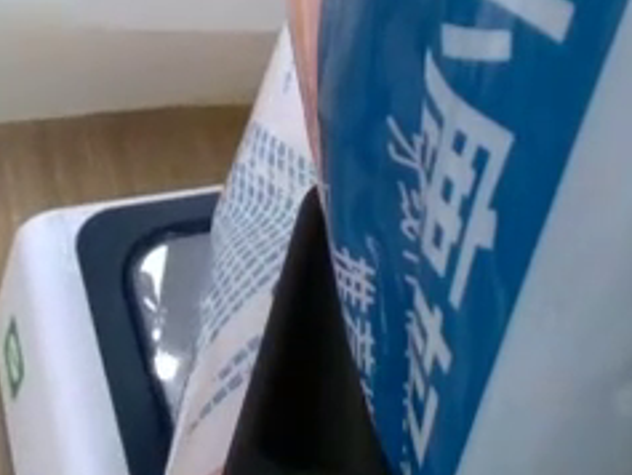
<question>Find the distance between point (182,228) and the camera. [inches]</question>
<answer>Roughly 8.4 in.</answer>
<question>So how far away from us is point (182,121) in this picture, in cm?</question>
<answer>Roughly 30.6 cm.</answer>
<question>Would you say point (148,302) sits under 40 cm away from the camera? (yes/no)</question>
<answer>Yes.</answer>
